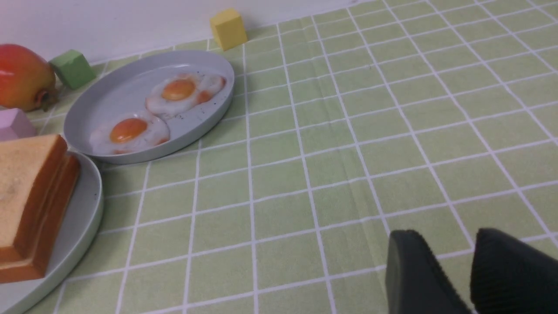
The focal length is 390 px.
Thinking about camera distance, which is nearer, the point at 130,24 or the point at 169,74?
the point at 169,74

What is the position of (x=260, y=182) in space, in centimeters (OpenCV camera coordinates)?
(-2.3, 1.5, 33.3)

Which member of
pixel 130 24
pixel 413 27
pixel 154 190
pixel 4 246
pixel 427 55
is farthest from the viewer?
pixel 130 24

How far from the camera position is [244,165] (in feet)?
1.154

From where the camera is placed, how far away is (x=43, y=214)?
1.043 feet

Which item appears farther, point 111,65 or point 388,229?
point 111,65

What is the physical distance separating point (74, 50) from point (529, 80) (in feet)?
1.730

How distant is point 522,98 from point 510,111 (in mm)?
22

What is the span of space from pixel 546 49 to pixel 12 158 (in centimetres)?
50.5

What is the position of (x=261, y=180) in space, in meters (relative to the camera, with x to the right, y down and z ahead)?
(-0.022, 0.014, 0.333)

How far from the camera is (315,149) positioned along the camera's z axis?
34.9cm

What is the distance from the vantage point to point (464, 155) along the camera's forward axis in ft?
1.028

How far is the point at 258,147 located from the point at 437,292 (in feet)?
0.964

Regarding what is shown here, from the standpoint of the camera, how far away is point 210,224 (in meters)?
0.309

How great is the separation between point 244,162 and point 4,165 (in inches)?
7.83

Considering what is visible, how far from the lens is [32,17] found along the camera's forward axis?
1.697 feet

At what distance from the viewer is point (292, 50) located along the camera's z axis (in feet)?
1.583

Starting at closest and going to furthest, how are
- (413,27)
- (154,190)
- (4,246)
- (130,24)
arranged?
(4,246)
(154,190)
(413,27)
(130,24)

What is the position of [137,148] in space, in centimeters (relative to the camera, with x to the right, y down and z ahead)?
(-14.5, -1.6, 38.3)

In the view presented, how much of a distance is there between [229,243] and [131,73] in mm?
300

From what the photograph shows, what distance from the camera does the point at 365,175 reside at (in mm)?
316

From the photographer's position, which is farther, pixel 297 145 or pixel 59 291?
pixel 297 145

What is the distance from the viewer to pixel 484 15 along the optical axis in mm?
461
